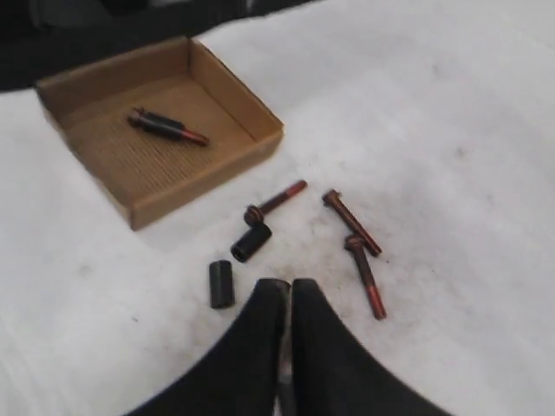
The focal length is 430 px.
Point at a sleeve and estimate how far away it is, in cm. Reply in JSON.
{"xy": [221, 283], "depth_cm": 32.0}
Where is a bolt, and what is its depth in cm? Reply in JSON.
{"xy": [366, 275], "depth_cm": 35.9}
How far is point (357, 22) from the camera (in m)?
0.603
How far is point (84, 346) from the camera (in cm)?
28.8
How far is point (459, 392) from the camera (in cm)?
33.3
